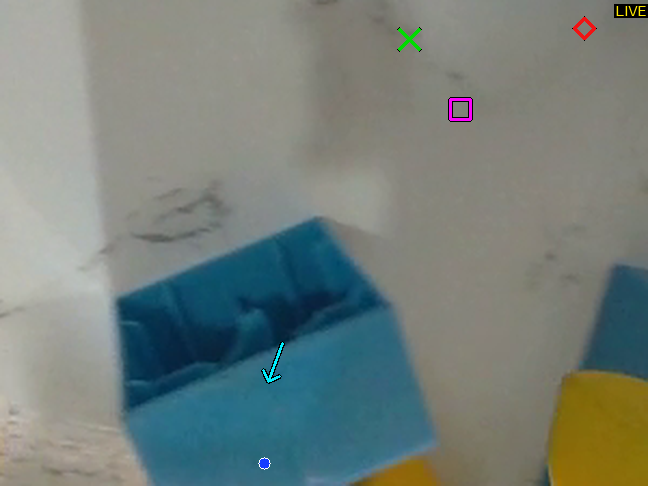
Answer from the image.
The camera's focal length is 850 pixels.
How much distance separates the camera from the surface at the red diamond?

12.3 cm

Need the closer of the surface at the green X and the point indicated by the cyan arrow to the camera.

the point indicated by the cyan arrow

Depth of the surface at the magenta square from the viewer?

12.3 cm

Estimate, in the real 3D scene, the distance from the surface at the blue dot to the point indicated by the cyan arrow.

1.0 cm

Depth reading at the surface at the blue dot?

9.6 cm

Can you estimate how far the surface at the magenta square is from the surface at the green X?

1.3 cm

